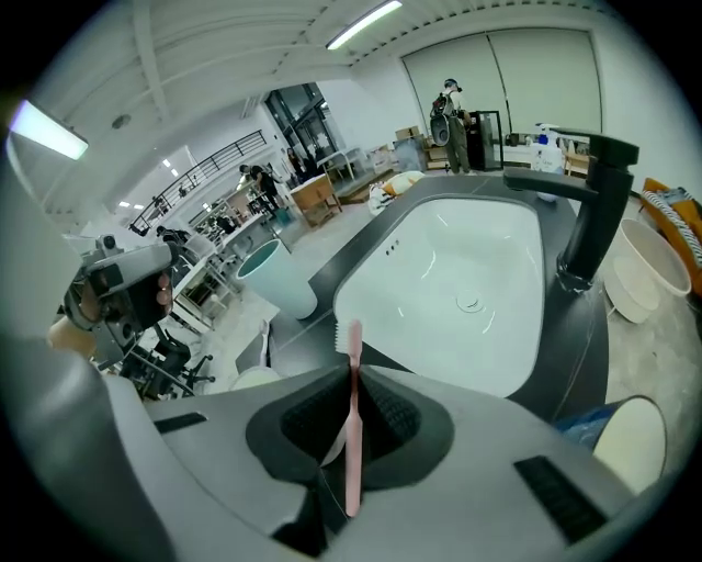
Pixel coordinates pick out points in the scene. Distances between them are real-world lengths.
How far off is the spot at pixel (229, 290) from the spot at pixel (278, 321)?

They're about 8.3 feet apart.

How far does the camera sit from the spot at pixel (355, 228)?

It's 7.5 feet away.

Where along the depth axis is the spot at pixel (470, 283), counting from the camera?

The depth is 1.1 feet.

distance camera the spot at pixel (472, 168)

The spot at pixel (472, 168) sits about 7.8 feet away.

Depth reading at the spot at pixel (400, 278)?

Estimated at 1.2 feet.

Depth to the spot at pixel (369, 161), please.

12.0 feet from the camera.

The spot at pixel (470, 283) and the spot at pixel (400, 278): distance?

The distance is about 0.6 feet.

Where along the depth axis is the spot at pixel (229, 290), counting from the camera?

Close to 7.0 feet.

